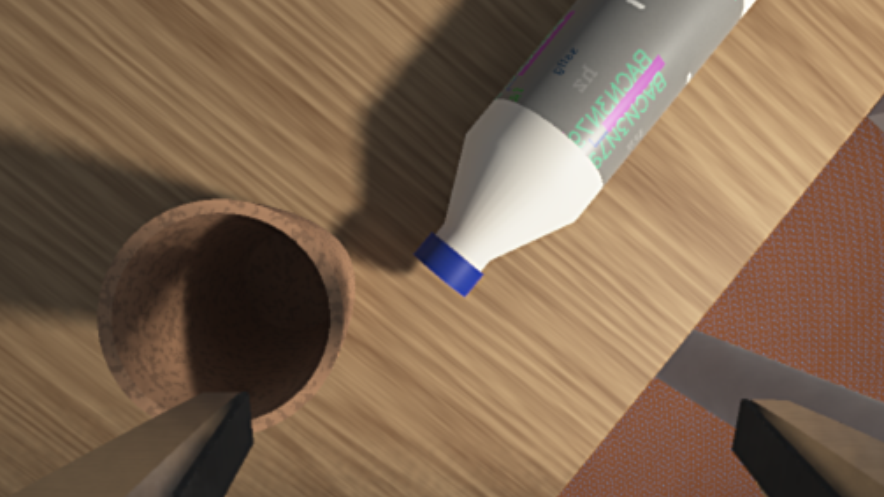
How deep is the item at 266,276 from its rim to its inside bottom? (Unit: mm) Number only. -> 99
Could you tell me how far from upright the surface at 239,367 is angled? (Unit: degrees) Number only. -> 4
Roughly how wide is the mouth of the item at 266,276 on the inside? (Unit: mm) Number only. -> 63
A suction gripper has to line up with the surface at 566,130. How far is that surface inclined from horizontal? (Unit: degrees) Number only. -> 2
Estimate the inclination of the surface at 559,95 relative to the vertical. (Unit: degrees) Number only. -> 68
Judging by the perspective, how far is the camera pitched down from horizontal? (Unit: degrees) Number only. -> 85
